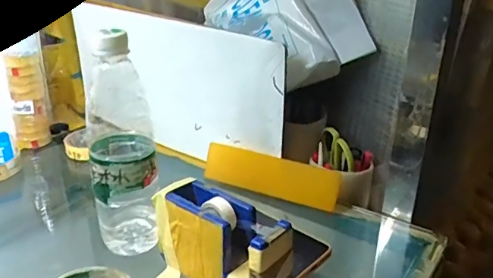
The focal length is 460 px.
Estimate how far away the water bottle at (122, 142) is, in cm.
46.0
